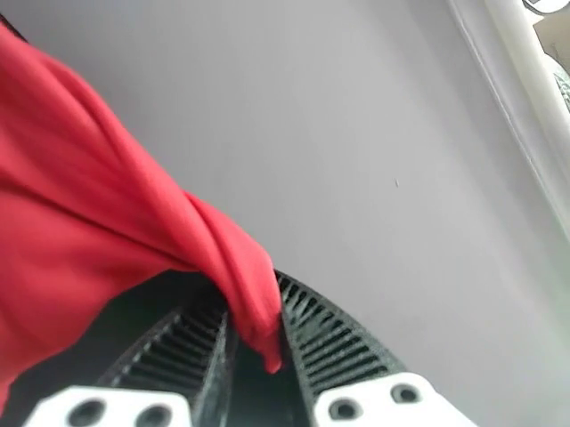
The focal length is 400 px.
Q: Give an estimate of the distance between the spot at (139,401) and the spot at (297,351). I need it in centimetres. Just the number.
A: 3.5
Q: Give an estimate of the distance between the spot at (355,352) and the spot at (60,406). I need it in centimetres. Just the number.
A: 5.9
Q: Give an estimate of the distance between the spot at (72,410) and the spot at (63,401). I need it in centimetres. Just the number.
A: 0.2
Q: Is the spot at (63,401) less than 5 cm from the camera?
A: no
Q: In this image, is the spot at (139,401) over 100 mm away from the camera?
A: no
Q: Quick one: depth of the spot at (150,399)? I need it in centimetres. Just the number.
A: 7.3
